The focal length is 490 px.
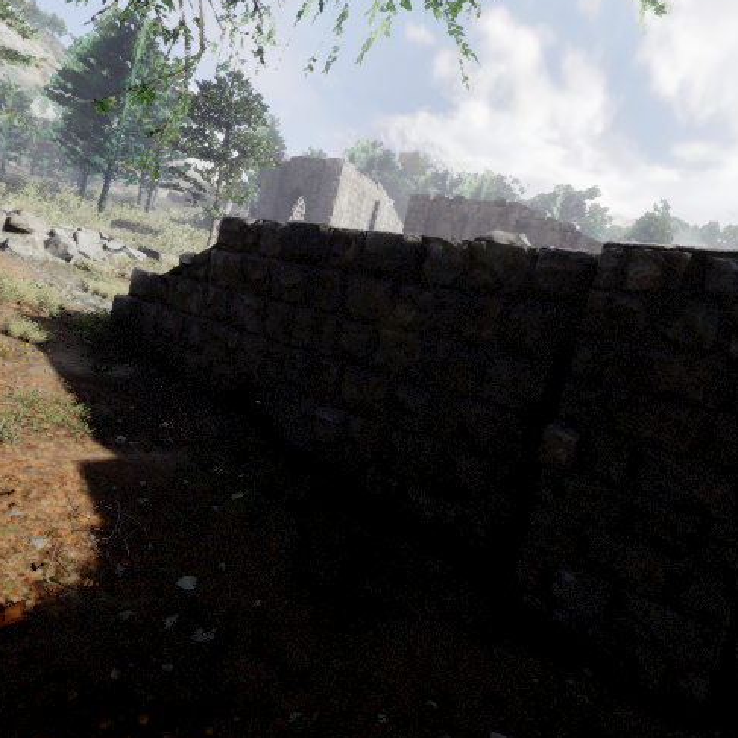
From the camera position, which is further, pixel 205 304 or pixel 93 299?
pixel 93 299

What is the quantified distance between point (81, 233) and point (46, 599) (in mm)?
12357

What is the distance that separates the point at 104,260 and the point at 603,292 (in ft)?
40.0

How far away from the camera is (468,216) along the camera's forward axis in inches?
1010

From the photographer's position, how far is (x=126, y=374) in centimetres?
609

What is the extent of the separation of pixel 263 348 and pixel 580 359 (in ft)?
11.9

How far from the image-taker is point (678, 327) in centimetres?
327

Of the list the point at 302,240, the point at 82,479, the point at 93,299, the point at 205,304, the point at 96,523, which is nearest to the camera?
the point at 96,523

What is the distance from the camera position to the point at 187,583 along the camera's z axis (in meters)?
3.20

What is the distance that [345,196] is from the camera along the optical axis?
29859 millimetres

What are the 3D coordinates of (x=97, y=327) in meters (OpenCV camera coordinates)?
(-3.98, -0.62, 7.03)

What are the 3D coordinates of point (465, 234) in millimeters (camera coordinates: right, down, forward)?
(5065, -7139, 25723)

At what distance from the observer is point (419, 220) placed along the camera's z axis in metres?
26.8

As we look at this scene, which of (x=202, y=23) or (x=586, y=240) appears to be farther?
(x=586, y=240)

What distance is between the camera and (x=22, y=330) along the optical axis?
595 cm

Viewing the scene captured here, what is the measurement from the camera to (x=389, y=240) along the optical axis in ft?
16.1

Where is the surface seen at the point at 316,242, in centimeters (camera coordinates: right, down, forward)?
(-59, -143, 541)

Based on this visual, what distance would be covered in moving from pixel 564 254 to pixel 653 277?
0.80 m

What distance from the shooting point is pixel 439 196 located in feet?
87.0

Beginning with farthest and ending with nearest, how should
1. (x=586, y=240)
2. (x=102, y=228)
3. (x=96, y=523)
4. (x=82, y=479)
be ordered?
(x=586, y=240) > (x=102, y=228) > (x=82, y=479) > (x=96, y=523)

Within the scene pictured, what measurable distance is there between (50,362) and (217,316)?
1.98 metres

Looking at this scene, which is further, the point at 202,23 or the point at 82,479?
the point at 82,479

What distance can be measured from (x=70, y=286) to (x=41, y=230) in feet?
10.2
